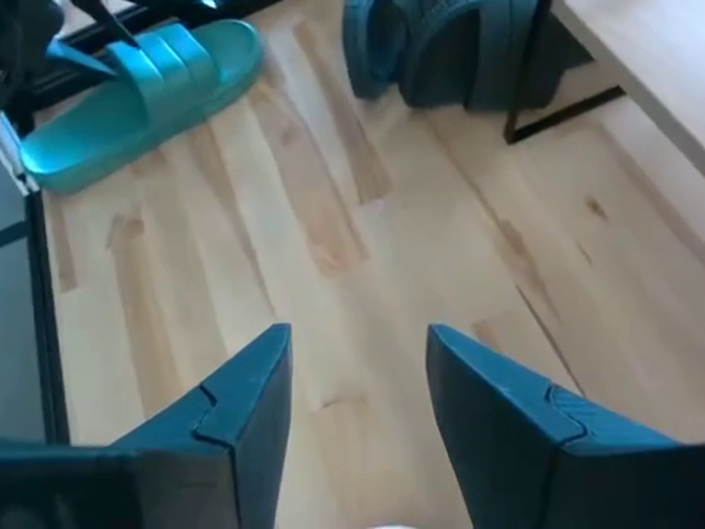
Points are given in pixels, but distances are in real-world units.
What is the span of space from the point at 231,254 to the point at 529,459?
367 millimetres

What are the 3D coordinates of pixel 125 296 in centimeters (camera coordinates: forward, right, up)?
(40.8, -20.0, -2.8)

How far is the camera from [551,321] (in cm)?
34.8

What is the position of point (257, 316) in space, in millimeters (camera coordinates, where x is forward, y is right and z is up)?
(383, -77, -42)

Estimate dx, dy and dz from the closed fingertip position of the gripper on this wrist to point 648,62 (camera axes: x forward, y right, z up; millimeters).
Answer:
(137, 144, 120)

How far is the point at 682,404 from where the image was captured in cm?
31.5

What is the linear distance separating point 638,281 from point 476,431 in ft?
1.065

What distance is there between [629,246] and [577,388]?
0.115 m

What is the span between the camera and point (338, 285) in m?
0.383

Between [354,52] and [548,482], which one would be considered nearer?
[548,482]

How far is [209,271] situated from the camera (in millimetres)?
405

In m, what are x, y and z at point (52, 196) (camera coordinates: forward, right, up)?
(0.468, -0.307, 0.070)

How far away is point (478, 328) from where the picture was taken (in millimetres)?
354

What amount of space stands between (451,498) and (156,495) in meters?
0.320

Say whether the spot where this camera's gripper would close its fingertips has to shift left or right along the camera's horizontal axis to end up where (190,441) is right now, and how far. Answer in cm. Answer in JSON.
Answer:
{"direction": "left", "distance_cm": 2.4}

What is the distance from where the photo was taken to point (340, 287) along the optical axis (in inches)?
15.03

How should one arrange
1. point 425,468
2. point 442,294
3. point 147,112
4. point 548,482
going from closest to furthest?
point 548,482 < point 425,468 < point 442,294 < point 147,112

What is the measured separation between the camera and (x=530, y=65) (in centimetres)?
36.3

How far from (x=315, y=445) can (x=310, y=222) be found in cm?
18.0

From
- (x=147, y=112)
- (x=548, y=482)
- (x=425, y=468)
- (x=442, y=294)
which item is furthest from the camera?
(x=147, y=112)

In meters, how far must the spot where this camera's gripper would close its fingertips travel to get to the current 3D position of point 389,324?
0.257

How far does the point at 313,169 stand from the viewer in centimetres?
43.0

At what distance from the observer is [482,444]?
0.080 meters

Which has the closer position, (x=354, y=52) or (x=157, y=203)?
(x=354, y=52)

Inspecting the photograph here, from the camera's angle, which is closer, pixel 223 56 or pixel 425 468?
pixel 425 468

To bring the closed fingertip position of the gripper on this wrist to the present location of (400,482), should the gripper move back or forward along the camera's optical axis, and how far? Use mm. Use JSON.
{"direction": "forward", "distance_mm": 211}

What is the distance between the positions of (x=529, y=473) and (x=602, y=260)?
0.335 metres
